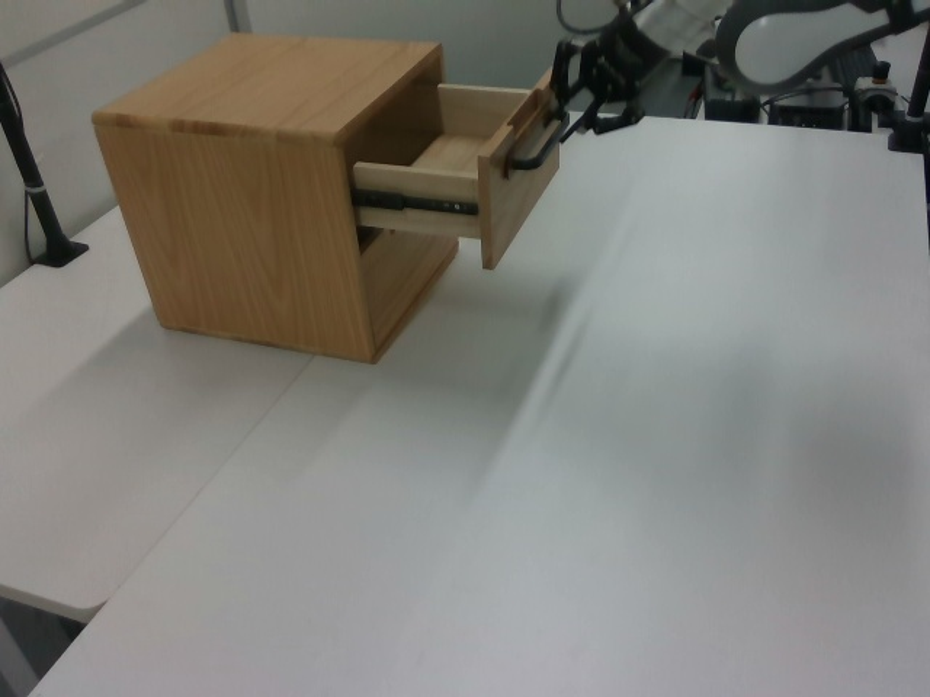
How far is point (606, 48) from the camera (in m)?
0.99
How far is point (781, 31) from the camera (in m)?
0.82
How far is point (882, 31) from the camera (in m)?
0.81
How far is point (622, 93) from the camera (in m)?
1.03
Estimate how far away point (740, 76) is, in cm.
86.3
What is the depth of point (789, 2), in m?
0.82
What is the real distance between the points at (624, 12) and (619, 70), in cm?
6.2
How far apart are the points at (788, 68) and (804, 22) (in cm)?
4.3
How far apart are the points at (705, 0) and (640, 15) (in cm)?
6.9
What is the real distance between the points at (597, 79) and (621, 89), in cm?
3.0
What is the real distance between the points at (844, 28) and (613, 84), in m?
0.28
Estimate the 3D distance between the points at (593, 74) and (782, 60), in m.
0.25
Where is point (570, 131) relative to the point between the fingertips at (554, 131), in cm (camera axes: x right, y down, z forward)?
1.7, 0.6, -2.3
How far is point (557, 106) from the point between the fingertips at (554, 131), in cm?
3.6
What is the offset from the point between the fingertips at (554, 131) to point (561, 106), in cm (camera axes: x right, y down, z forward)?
0.6, -2.2, -3.1
